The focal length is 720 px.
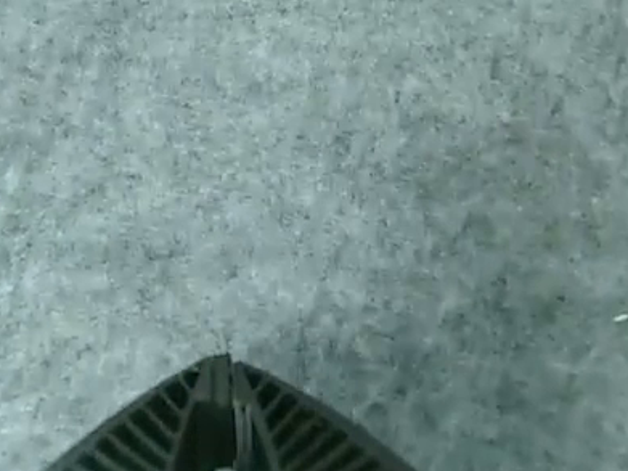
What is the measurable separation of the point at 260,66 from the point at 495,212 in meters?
0.07

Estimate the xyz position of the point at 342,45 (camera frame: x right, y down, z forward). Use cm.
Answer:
(0.7, -4.9, 19.1)

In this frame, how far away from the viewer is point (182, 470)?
104 mm

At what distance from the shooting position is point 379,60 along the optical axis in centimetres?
19.1

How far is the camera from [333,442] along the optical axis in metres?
0.10

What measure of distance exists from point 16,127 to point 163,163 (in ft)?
0.12

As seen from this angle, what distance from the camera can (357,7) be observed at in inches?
7.72

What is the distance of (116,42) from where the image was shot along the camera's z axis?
185 millimetres

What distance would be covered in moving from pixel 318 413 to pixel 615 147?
121 millimetres

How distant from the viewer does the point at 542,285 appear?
17.4cm

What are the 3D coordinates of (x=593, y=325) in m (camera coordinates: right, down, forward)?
(0.064, 0.021, 0.171)

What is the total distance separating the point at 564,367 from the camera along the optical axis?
167 millimetres

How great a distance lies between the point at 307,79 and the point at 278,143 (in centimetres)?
2.0

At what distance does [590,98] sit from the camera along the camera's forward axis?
0.633 feet

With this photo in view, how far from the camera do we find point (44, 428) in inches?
5.93

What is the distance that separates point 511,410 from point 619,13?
0.11 metres

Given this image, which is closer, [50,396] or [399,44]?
[50,396]

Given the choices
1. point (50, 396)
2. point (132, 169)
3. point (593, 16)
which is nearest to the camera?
point (50, 396)

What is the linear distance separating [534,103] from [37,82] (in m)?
0.13

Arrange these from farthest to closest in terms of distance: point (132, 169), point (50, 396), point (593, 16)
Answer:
1. point (593, 16)
2. point (132, 169)
3. point (50, 396)

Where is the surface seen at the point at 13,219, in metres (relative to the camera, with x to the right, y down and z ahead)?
(-0.070, -0.004, 0.167)

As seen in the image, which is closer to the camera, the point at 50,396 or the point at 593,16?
the point at 50,396

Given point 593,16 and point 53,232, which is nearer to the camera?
point 53,232
